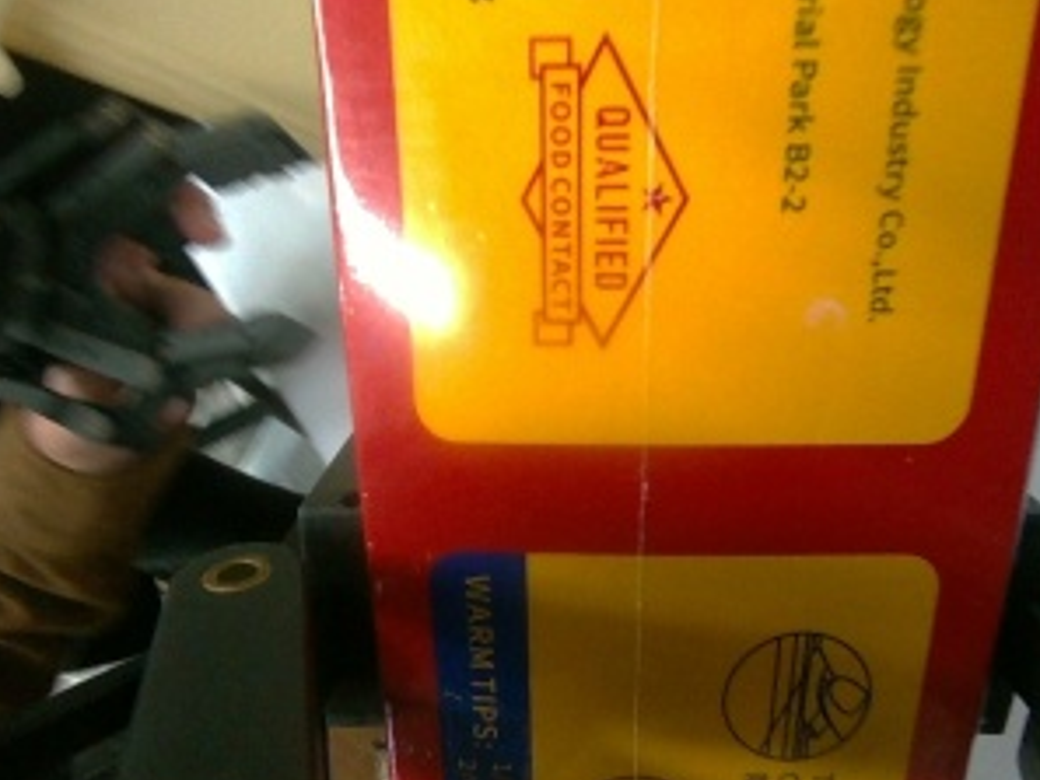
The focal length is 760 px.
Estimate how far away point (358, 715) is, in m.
0.078
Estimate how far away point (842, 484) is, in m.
0.065
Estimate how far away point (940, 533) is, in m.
0.066
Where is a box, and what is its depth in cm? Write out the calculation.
Position in the image: (698, 337)
Edge pixels: (355, 405), (1038, 405)
Size in the image = 1038 - 355 = 683 px
Actual size ≈ 5.7 cm
Depth = focal length × actual size / size in the image = 760 × 5.7 / 683 = 6.3 cm
